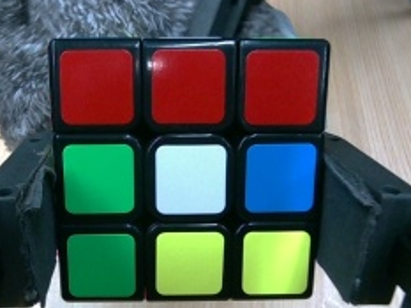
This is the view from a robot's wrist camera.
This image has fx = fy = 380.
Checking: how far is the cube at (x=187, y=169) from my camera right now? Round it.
9 cm.

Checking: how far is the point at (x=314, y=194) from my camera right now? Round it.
9 cm.

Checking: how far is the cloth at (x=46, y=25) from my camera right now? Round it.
13 cm.

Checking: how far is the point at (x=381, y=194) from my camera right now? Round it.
7 cm.

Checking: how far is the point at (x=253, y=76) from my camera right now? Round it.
8 cm.

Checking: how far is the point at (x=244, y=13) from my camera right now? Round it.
15 cm.

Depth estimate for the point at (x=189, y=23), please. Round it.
13 cm.

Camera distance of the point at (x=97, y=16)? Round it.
13 cm.

